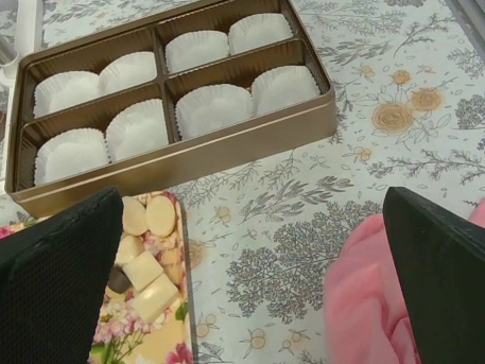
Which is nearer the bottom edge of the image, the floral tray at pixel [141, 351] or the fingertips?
The floral tray at pixel [141, 351]
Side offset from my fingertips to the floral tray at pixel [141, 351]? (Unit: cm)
Left: 9.2 cm
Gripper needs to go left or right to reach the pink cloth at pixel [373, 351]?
Right
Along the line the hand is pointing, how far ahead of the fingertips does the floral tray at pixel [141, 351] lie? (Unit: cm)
2.3 cm
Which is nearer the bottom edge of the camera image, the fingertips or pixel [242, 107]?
The fingertips
